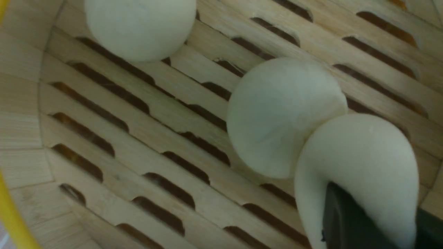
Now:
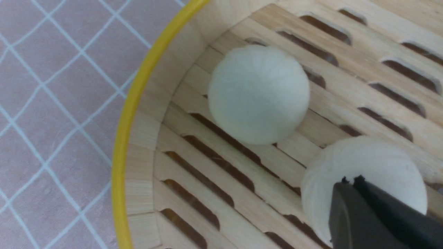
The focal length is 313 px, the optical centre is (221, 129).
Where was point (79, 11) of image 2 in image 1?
out of view
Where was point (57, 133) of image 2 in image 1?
out of view
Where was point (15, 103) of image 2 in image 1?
out of view
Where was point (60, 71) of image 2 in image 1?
out of view
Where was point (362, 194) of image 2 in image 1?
on the gripper
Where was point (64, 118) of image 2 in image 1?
out of view
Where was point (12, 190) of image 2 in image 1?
out of view
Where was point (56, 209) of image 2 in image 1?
out of view
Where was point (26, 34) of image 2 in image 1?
out of view
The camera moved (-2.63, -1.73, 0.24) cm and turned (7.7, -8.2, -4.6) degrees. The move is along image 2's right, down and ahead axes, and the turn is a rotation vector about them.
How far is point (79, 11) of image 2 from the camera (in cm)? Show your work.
In image 1: out of view, so can't triangulate
Depth by eye ≈ 22.0 cm
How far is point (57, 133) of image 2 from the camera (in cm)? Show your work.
In image 1: out of view, so can't triangulate
Depth by eye ≈ 20.8 cm
